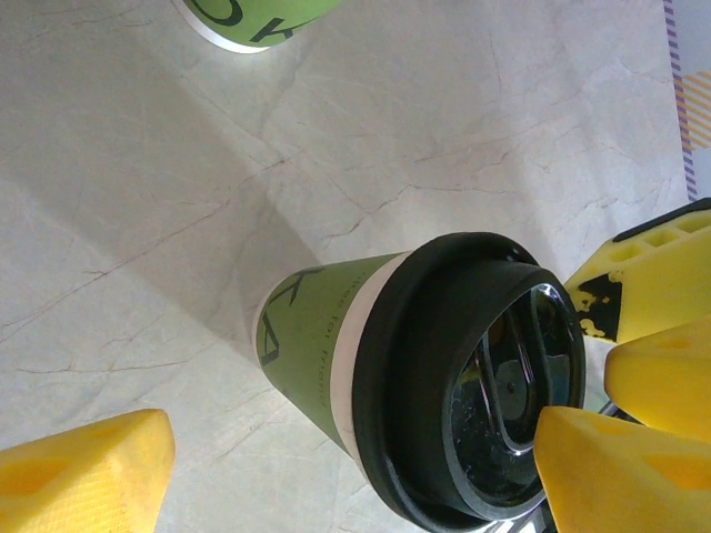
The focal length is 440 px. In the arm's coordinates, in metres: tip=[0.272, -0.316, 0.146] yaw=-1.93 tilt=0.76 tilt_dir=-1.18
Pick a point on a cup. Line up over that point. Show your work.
Cup: pixel (317, 333)
Where the gripper would land: (192, 354)
Offset right in the image: about 0.017 m
Offset up in the image: about 0.016 m
Image right, in the arm's axes = (cos(yaw), sin(yaw)) = (cos(-1.93), sin(-1.93)) = (-0.352, -0.936)
Image up, in the arm's axes = (-sin(yaw), cos(yaw)) = (0.936, -0.352)
Move = offset right * image right + offset up * image up = 0.017 * (-0.352, -0.936) + 0.016 * (0.936, -0.352) = (0.009, -0.022) m
New position = tip + move = (0.272, -0.316) + (0.009, -0.022) = (0.281, -0.338) m
Distance to move = sqrt(0.009^2 + (-0.022)^2) = 0.024 m
Lined up already (within 0.02 m)? 0.024 >= 0.02, so no
